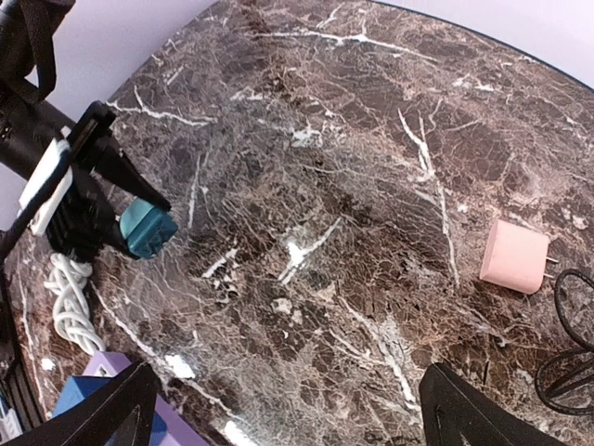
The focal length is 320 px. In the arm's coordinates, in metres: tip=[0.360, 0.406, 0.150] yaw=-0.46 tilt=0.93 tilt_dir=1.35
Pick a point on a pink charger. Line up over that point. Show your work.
Pink charger: at (515, 257)
Where the gripper would land: (346, 373)
Gap right in the picture ≈ 0.125 m
Gap up in the picture ≈ 0.061 m
Picture right, in the arm's axes = (cos(yaw), sin(yaw)) = (cos(-0.46), sin(-0.46)) = (0.896, -0.444)
Picture up, in the arm's axes = (-sin(yaw), cos(yaw)) = (0.444, 0.896)
Move = gap right × picture right + gap up × picture up = 0.125 × (0.896, -0.444) + 0.061 × (0.444, 0.896) = (0.139, -0.001) m
New position = tip + move = (0.360, 0.406) + (0.139, -0.001) = (0.499, 0.405) m
Distance to move = √(0.139² + (-0.001)²) = 0.139 m
Lined up before moving (within 0.02 m)? 0.139 ≥ 0.02, so no
